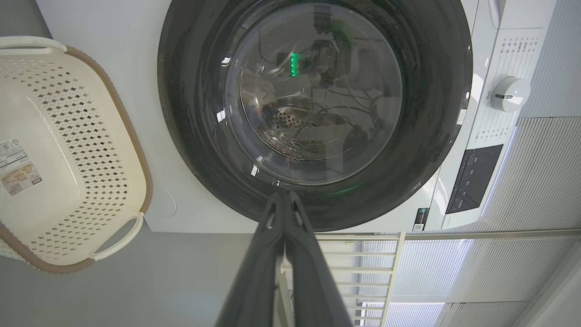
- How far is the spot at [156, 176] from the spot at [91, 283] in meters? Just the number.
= 0.236
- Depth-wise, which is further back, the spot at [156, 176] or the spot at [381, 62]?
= spot at [156, 176]
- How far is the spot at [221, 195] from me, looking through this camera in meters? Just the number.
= 0.404
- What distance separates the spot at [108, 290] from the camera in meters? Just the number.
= 0.444
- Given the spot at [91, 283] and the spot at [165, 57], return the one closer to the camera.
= spot at [165, 57]
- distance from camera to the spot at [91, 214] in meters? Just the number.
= 0.368
